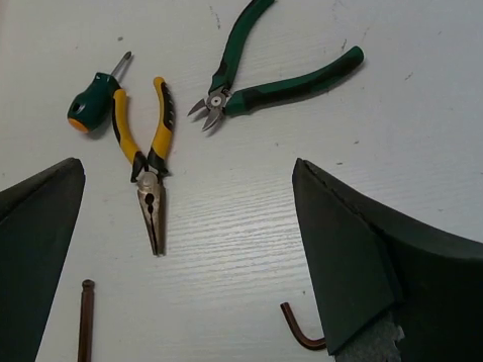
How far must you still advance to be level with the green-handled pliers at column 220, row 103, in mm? 154 millimetres
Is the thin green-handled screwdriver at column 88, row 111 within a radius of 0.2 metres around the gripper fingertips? no
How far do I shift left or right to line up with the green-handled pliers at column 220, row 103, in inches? right 0.8 inches
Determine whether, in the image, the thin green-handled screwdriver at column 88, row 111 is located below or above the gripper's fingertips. above
